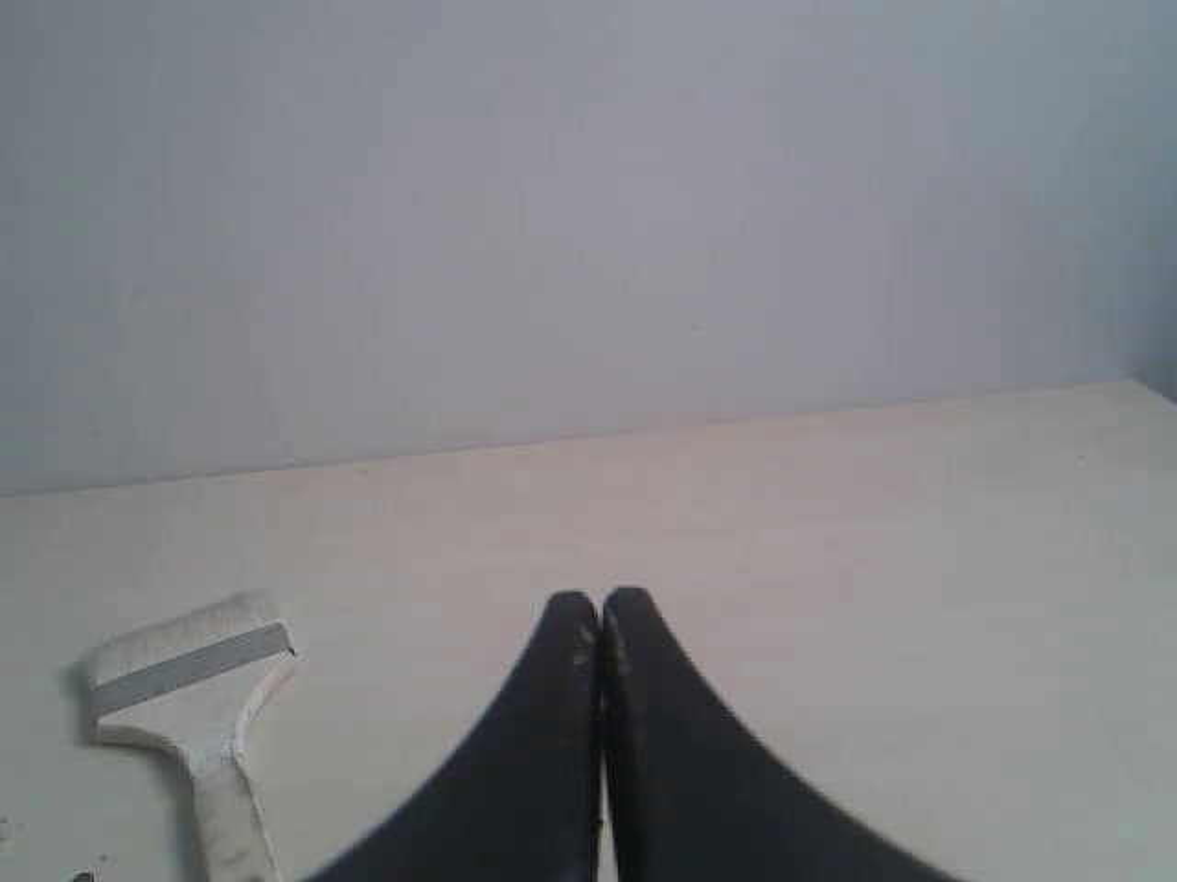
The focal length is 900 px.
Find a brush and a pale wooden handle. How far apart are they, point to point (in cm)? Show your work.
Brush: pixel (181, 688), depth ≈ 46.3 cm
Pale wooden handle: pixel (239, 855), depth ≈ 36.5 cm
Difference across the image ≈ 7.6 cm
Depth difference = 46.3 - 36.5 = 9.8 cm
Straight-line distance = √(difference across the image² + depth difference²) = √(7.6² + 9.8²) = 12.4 cm
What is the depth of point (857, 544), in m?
0.534
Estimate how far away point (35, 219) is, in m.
0.625
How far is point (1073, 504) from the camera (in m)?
0.557
